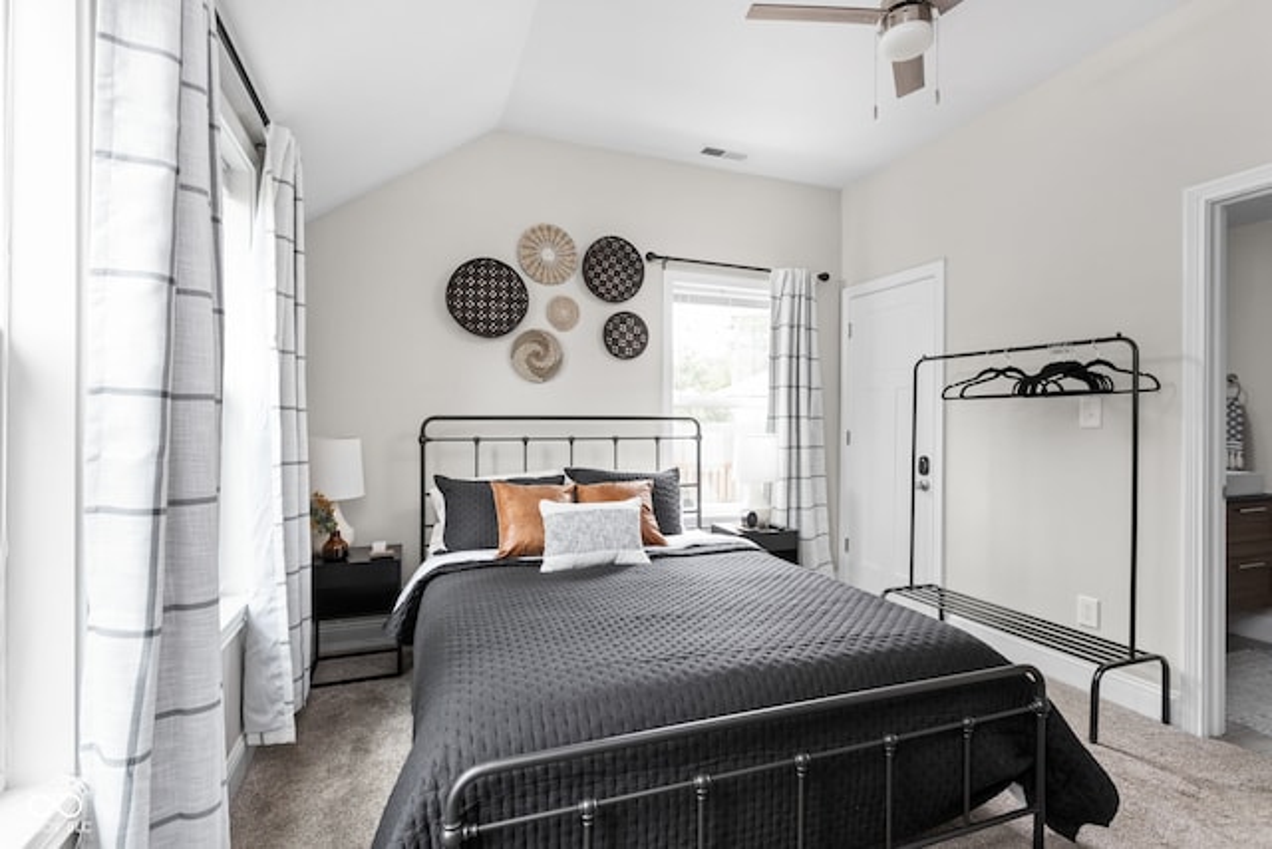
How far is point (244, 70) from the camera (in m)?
2.072
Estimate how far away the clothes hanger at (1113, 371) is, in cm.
289.5
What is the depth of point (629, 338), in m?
4.098
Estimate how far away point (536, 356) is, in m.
3.898
